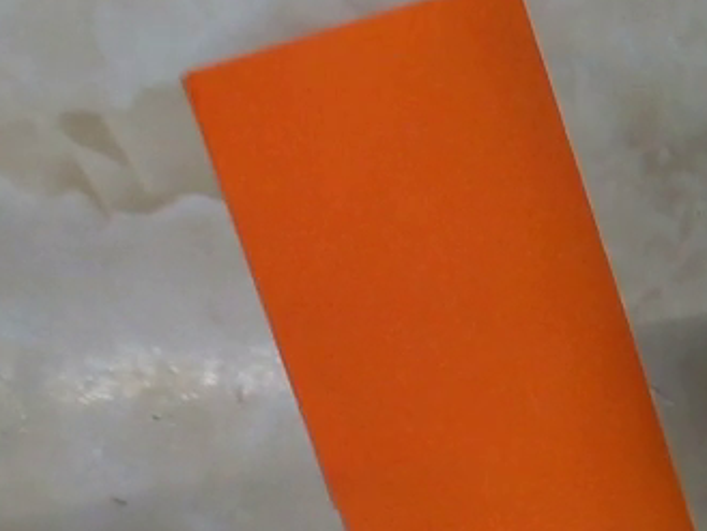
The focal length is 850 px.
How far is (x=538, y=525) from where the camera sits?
22.2 centimetres

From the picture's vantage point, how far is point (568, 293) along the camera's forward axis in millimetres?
236

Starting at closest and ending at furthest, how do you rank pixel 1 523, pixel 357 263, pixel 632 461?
pixel 1 523, pixel 357 263, pixel 632 461

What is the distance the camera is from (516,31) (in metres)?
0.234

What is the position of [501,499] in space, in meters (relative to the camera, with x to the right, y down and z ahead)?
(0.036, 0.058, 0.215)

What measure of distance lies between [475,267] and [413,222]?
0.022 meters

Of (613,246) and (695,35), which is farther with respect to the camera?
(695,35)

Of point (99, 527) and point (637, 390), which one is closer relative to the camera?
point (99, 527)

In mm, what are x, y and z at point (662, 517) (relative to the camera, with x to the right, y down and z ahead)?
(87, 72, 252)

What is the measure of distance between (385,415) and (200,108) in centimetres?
8.0

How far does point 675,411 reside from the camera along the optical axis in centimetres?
26.0

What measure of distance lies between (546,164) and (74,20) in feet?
0.426

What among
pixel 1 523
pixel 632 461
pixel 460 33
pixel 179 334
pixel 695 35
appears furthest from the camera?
pixel 695 35

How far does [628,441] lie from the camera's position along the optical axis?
0.246 meters

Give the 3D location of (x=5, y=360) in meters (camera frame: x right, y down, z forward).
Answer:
(-0.062, 0.017, 0.144)

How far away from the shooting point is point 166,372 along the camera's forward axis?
6.44 inches

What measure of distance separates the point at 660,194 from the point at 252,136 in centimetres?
13.8

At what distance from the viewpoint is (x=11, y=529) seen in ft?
0.464

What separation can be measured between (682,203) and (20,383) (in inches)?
8.03

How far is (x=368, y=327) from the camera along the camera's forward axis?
19.5 cm

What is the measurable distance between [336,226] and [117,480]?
7.4 centimetres

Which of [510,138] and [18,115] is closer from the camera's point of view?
[18,115]

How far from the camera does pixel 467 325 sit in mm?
213
